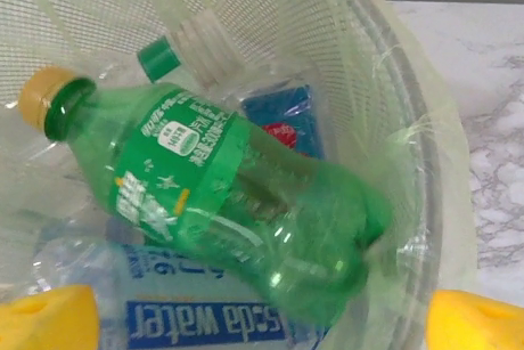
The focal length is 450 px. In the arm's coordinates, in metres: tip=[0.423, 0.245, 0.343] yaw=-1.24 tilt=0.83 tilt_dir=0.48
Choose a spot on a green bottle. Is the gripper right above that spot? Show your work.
Green bottle: pixel (210, 186)
Where the gripper would land: (323, 319)
Error right in the picture: about -0.027 m
Error up in the picture: about 0.043 m
Picture right, in the arm's axes = (cos(yaw), sin(yaw)) = (cos(-1.24), sin(-1.24)) = (0.325, -0.946)
Picture up, in the arm's axes = (-sin(yaw), cos(yaw)) = (0.946, 0.325)
Move = error right * picture right + error up * picture up = -0.027 * (0.325, -0.946) + 0.043 * (0.946, 0.325) = (0.032, 0.040) m
Target = tip + move = (0.423, 0.245) + (0.032, 0.040) = (0.455, 0.285) m
Length of the move = sqrt(0.032^2 + 0.040^2) = 0.051 m
Lined up (within 0.02 m)? 0.051 >= 0.02, so no
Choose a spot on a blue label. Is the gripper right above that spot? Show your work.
Blue label: pixel (160, 325)
Where the gripper would land: (323, 319)
Error right in the picture: about -0.044 m
Error up in the picture: about -0.003 m
Picture right, in the arm's axes = (cos(yaw), sin(yaw)) = (cos(-1.24), sin(-1.24)) = (0.325, -0.946)
Picture up, in the arm's axes = (-sin(yaw), cos(yaw)) = (0.946, 0.325)
Move = error right * picture right + error up * picture up = -0.044 * (0.325, -0.946) + (-0.003) * (0.946, 0.325) = (-0.017, 0.041) m
Target = tip + move = (0.423, 0.245) + (-0.017, 0.041) = (0.406, 0.286) m
Length of the move = sqrt((-0.017)^2 + 0.041^2) = 0.044 m
Lined up (within 0.02 m)? 0.044 >= 0.02, so no
